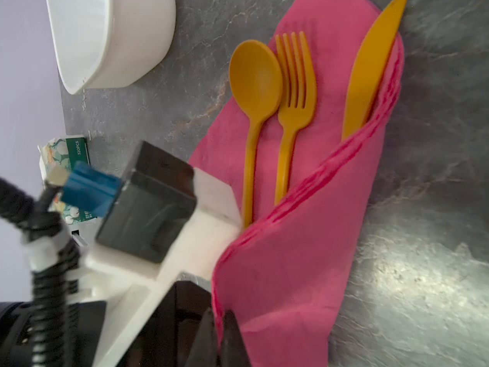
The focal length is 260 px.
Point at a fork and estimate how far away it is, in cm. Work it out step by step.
Position in the image: (297, 68)
Edges: (278, 118), (313, 118)
Apparent size = 313 − 278 = 35 px
Actual size ≈ 2.1 cm
Distance from the camera = focal length × actual size / apparent size = 260 × 2.1 / 35 = 15.6 cm
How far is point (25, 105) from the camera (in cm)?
54.4
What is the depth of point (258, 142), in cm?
17.6
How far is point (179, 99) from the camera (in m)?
0.242
